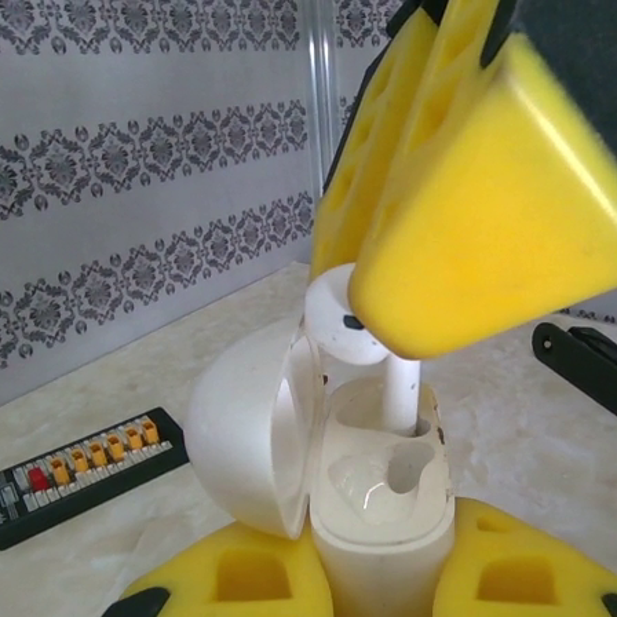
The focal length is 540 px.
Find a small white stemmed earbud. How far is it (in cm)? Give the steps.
Position in the image: (335, 327)
Edge pixels: (315, 278), (416, 427)
Apparent size = √((416 - 315)² + (427 - 278)²) = 180 px
Actual size ≈ 2.9 cm
Depth = focal length · actual size / apparent size = 540 · 2.9 / 180 = 8.7 cm
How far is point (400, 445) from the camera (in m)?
0.082
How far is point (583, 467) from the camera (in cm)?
42.2
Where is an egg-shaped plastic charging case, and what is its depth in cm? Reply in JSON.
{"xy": [276, 446], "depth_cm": 6.7}
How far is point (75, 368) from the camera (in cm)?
58.1
